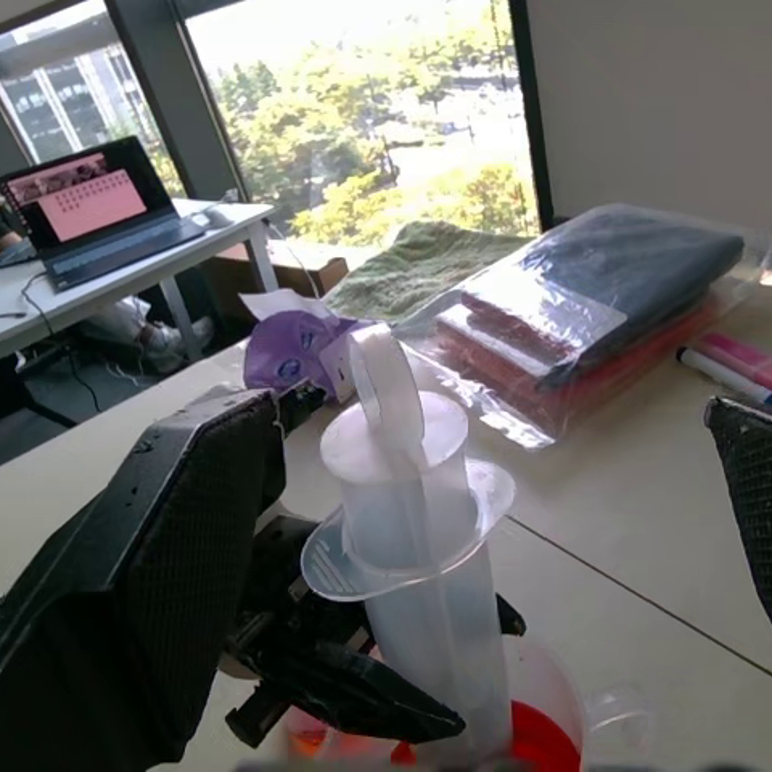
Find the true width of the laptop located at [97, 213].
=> 0.33 m.
